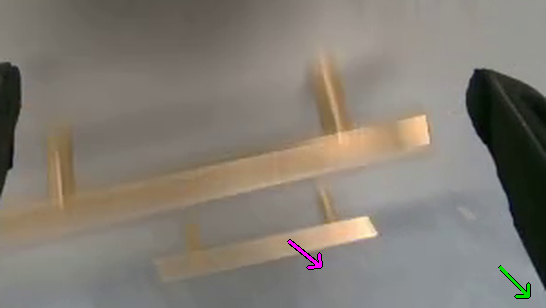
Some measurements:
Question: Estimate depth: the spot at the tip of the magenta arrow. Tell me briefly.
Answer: It's 647 mm away.

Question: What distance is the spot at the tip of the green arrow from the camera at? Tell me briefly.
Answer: 628 mm.

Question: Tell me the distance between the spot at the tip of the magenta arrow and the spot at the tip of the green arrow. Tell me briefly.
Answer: The distance is about 201 mm.

